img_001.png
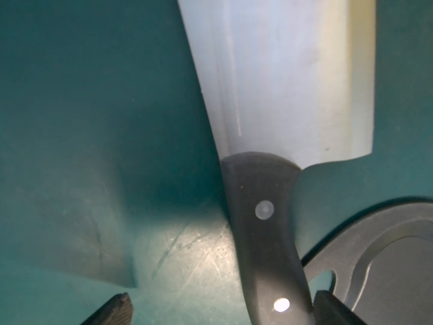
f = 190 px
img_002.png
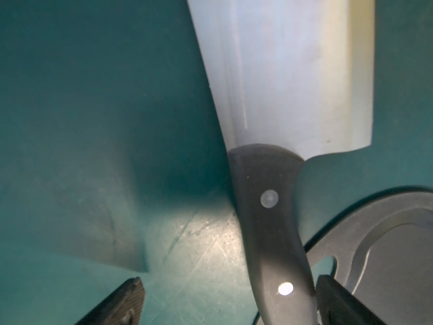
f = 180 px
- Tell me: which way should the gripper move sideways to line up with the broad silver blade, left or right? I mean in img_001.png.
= right
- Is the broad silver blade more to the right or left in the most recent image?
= right
